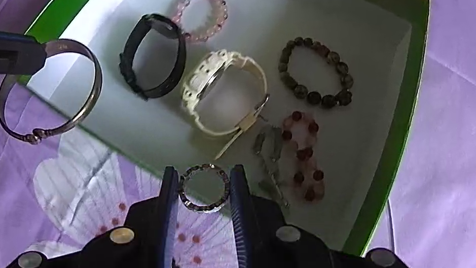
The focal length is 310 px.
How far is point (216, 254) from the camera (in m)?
0.207
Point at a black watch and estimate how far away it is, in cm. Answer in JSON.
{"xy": [164, 26], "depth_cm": 25.8}
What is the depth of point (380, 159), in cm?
18.1
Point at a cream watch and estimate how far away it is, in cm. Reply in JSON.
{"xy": [198, 85], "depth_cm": 22.0}
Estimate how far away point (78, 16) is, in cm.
26.7
